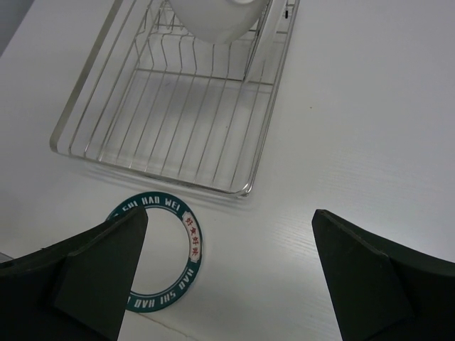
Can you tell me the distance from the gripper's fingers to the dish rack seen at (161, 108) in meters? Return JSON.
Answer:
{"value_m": 0.414}
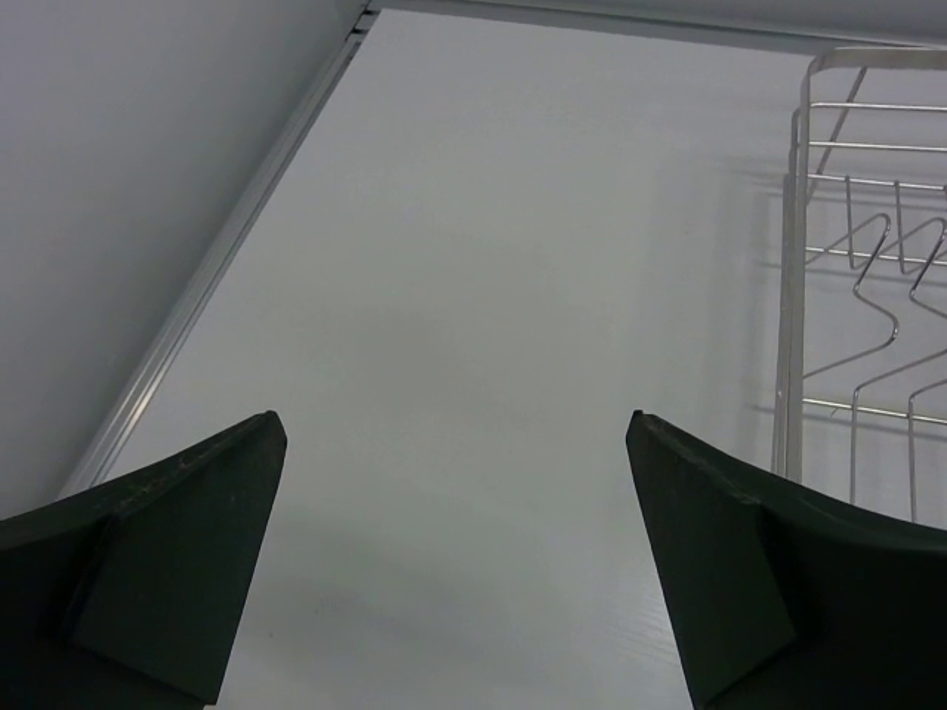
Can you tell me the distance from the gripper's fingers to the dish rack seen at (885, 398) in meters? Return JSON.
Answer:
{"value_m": 0.333}
